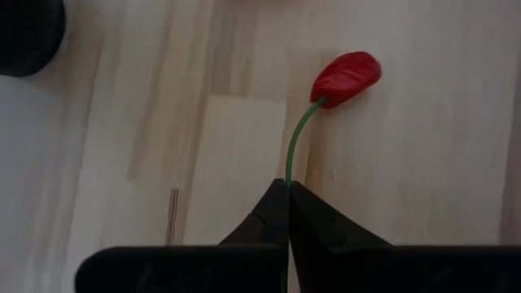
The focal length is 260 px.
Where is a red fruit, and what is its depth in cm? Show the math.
Position in the image: (352, 73)
Opposite edges: (311, 99), (374, 58)
Span in pixels = sqrt((374 - 311)^2 + (99 - 58)^2) = 75 px
True span: about 3.1 cm
Distance = focal length * true span / span in pixels = 260 * 3.1 / 75 = 10.7 cm
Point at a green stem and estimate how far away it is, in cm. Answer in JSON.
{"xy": [319, 102], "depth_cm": 12.0}
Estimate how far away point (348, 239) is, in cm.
6.0
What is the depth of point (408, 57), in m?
0.12
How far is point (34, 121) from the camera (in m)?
0.16
